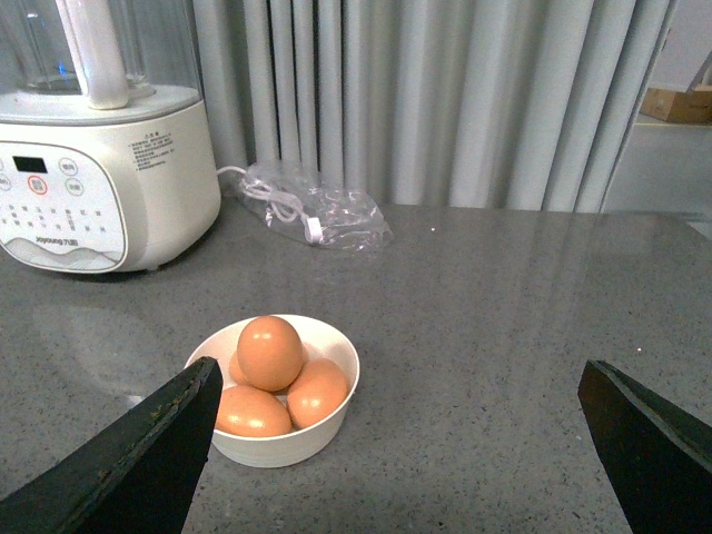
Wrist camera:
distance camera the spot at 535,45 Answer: 59.9 centimetres
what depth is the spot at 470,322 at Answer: 43.0 centimetres
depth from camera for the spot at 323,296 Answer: 46.3 centimetres
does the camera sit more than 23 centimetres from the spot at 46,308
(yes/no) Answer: yes
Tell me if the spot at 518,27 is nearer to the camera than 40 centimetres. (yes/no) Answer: no
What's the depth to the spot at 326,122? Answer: 64.1 centimetres
